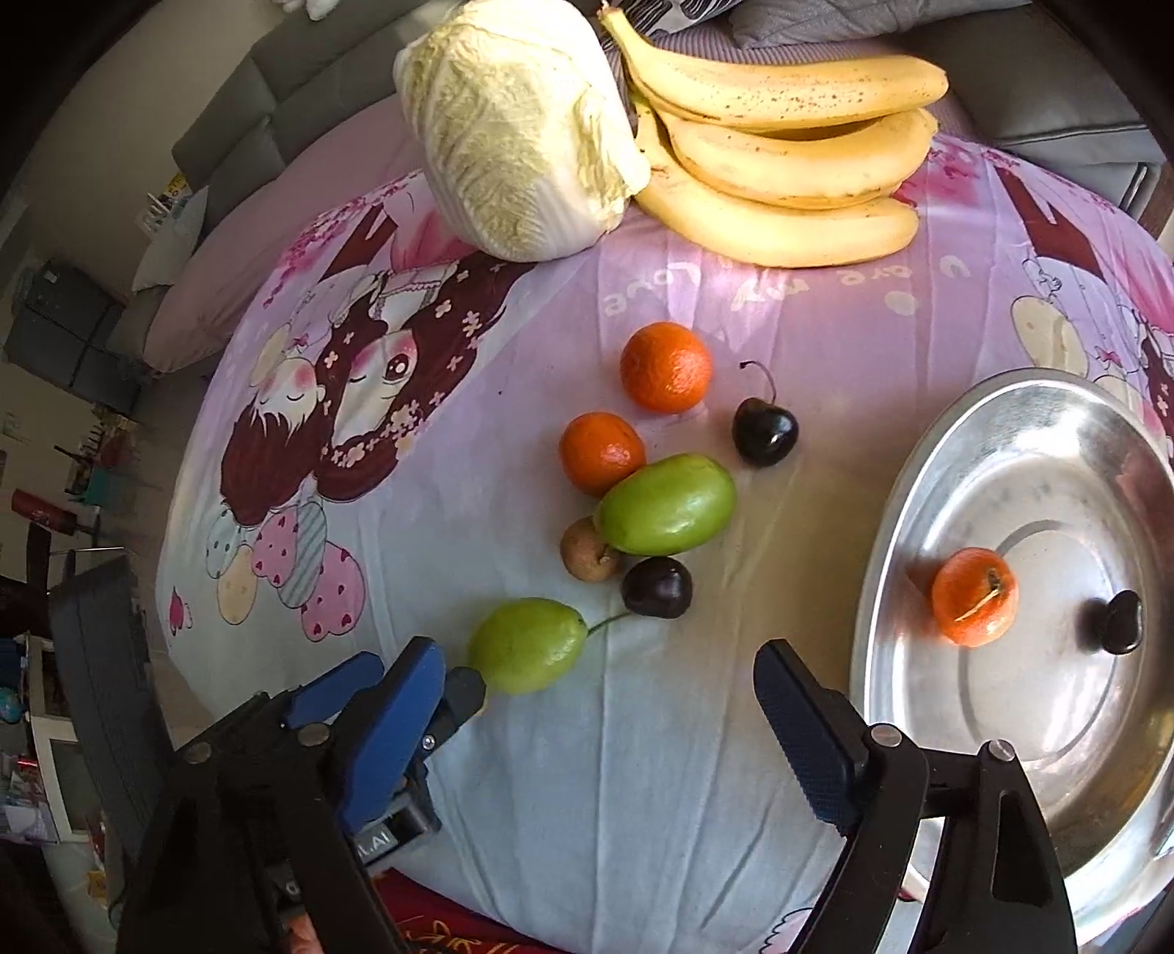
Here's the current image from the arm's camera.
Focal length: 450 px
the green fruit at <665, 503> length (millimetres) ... 54
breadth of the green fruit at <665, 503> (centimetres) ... 3
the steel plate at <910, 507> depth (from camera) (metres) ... 0.13
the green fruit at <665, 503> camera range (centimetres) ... 16
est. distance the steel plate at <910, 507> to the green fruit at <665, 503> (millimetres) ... 90
